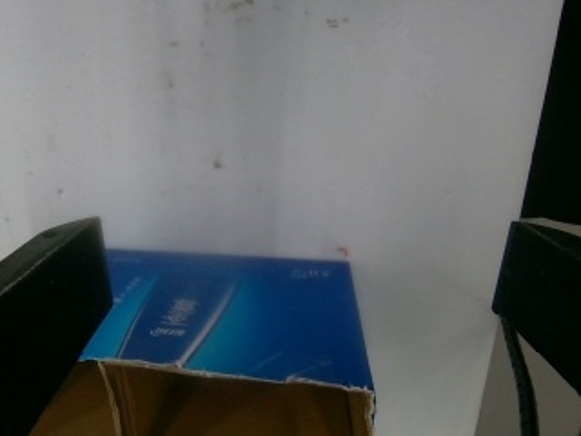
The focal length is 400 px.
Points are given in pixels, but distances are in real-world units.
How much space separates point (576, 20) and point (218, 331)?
1.197 ft

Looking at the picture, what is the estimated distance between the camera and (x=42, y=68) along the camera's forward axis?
0.321m

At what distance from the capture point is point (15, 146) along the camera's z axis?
34.5 centimetres

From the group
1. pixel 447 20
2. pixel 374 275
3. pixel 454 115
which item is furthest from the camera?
pixel 374 275

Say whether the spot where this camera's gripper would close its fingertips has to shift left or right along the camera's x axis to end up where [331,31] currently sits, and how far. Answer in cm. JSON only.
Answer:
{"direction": "right", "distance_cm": 3.0}

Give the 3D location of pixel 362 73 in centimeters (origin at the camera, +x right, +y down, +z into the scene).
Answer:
(5.6, -11.3, 31.4)

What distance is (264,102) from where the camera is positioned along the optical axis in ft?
1.062

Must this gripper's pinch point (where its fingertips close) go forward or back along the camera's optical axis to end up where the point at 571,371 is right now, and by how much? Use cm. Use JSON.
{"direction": "back", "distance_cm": 3.4}

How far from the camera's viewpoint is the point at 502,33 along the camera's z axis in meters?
0.302

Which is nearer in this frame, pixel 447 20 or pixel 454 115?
pixel 447 20

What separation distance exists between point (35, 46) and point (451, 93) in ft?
1.128

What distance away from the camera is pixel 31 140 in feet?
1.123

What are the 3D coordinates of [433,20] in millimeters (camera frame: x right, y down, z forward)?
(105, -147, 300)

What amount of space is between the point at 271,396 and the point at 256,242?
13.3 cm

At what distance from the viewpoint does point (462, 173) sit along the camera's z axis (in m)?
0.337

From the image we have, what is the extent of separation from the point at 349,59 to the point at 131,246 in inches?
10.15

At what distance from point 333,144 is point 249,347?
7.08 inches

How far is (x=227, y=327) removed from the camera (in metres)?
0.254

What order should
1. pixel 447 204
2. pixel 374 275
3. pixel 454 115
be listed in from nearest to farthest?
pixel 454 115 → pixel 447 204 → pixel 374 275

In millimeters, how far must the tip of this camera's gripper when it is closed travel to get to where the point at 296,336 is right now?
152

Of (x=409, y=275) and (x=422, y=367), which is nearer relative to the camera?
(x=409, y=275)

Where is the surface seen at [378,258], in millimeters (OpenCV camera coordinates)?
(79, 37, 364)

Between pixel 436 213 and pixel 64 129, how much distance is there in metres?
0.336

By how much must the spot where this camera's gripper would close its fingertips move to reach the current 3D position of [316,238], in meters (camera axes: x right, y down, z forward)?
(0.022, 0.011, 0.246)

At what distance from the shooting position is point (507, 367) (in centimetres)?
41.5

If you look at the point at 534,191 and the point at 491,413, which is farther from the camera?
the point at 491,413

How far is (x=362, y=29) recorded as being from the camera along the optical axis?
30.4 cm
